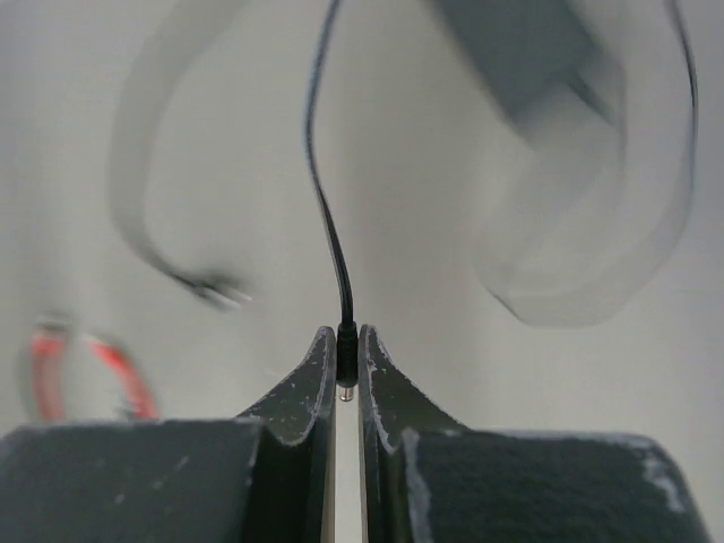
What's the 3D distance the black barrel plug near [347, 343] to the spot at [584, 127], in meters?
About 0.224 meters.
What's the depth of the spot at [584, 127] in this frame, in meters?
About 0.266 meters.
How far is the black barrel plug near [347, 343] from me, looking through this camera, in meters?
About 0.128 meters.
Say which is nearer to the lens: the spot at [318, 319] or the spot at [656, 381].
The spot at [656, 381].
